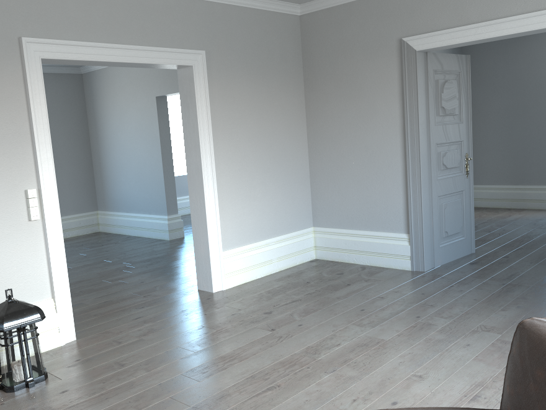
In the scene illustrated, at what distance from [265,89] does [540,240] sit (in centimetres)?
355

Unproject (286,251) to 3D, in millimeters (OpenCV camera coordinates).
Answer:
(147, 489, 5822)

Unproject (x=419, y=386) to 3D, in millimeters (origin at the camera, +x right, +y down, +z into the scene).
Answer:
(795, 985, 3011)

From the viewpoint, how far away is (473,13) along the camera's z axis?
4698mm

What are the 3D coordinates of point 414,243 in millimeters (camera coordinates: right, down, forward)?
(1368, 375, 5346)

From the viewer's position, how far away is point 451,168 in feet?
18.2

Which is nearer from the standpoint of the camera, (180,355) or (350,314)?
(180,355)

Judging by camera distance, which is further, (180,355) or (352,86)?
(352,86)

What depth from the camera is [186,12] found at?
4797 mm

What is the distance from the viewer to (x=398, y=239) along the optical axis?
5456 mm

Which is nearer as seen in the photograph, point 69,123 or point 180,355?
point 180,355

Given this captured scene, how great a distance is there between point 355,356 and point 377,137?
8.69 ft

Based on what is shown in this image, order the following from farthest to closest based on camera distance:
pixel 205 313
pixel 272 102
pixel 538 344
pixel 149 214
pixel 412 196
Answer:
1. pixel 149 214
2. pixel 272 102
3. pixel 412 196
4. pixel 205 313
5. pixel 538 344

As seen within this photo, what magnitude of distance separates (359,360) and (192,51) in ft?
9.74

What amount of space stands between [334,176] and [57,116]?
5.13m

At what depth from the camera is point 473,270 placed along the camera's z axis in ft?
17.2

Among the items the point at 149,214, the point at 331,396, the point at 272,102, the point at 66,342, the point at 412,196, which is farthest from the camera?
the point at 149,214

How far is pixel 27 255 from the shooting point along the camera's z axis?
3.83 metres

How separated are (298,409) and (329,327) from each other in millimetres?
1207

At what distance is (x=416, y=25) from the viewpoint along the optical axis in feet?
16.6

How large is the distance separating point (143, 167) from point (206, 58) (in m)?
3.63

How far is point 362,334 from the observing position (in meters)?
3.82

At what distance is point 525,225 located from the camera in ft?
23.8
